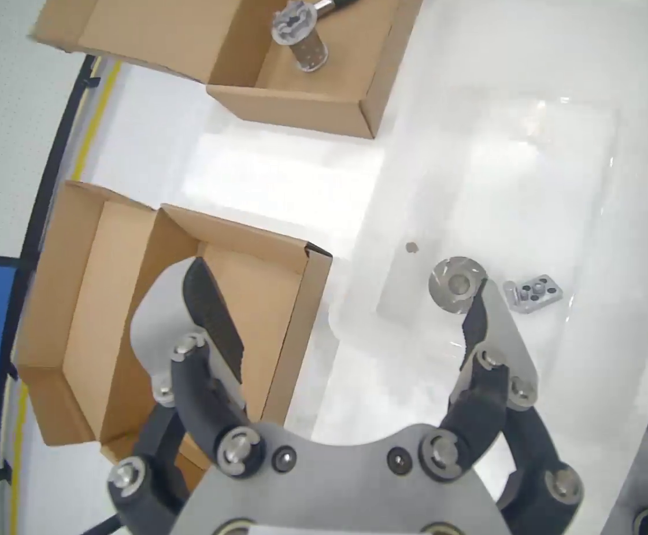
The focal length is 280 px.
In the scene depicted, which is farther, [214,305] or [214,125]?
[214,125]

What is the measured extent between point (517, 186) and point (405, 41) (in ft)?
0.665

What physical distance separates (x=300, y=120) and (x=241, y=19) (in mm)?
155

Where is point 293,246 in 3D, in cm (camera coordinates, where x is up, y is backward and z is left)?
(1.9, -24.8, 2.7)

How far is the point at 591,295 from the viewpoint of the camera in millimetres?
230

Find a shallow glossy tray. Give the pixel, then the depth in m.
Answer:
(541, 151), 0.255 m

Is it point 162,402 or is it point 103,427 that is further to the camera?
point 103,427

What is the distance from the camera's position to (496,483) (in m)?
0.230

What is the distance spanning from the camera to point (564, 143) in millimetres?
249

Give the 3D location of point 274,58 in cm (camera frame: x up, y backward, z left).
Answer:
(27.7, -35.7, 6.6)

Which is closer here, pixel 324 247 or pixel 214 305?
pixel 214 305

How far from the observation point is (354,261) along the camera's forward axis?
0.993 feet

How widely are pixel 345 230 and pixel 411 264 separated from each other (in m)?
0.079

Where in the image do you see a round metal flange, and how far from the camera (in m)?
[457,285], 0.257 m

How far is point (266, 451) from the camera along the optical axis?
0.062 metres

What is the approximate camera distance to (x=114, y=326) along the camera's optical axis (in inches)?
13.14

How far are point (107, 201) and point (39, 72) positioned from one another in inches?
55.45

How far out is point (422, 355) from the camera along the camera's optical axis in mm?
271

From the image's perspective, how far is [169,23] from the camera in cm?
30.7

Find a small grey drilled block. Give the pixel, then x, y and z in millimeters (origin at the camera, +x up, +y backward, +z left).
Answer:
(532, 292), at (-22, -239, -183)
